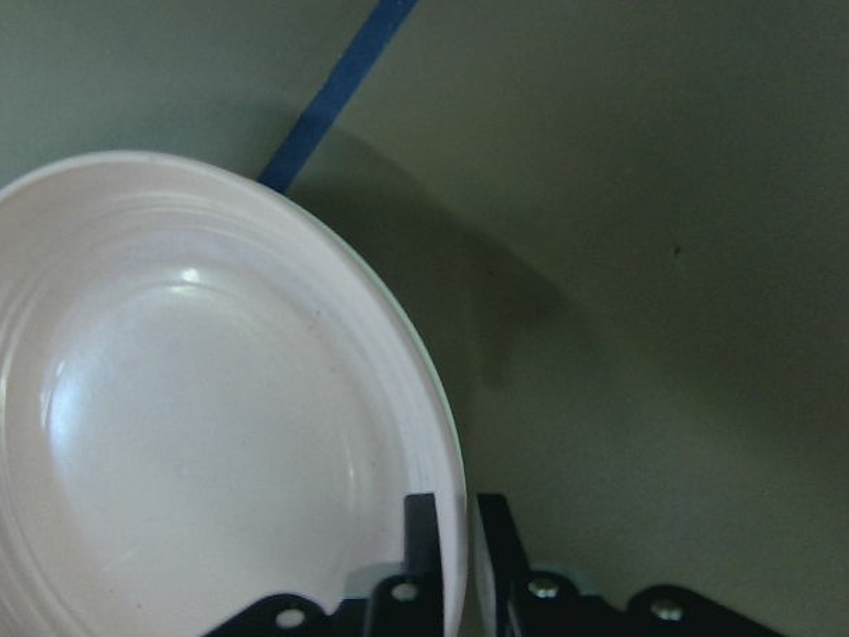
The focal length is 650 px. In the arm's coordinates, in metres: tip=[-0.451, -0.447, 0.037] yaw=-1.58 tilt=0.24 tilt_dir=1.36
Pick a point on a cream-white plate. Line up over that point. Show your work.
Cream-white plate: at (200, 412)
Going straight down, the gripper lands at: (478, 473)
Gap right in the image ~ -0.088 m
Gap up in the image ~ 0.020 m
Image right, in the arm's axes = (cos(yaw), sin(yaw)) = (cos(-1.58), sin(-1.58)) = (-0.009, -1.000)
Image up, in the arm's axes = (-sin(yaw), cos(yaw)) = (1.000, -0.009)
Move = gap right * image right + gap up * image up = -0.088 * (-0.009, -1.000) + 0.020 * (1.000, -0.009) = (0.021, 0.088) m
Target = tip + move = (-0.451, -0.447) + (0.021, 0.088) = (-0.430, -0.359) m
Distance to move = sqrt(0.021**2 + 0.088**2) = 0.090 m
Lined up before the move (within 0.02 m)? 0.090 >= 0.02, so no
